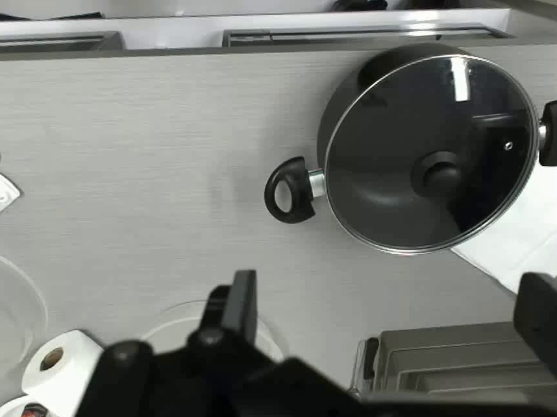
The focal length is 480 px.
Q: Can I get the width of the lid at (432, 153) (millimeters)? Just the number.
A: 241
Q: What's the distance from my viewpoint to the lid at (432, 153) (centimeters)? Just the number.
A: 51.8
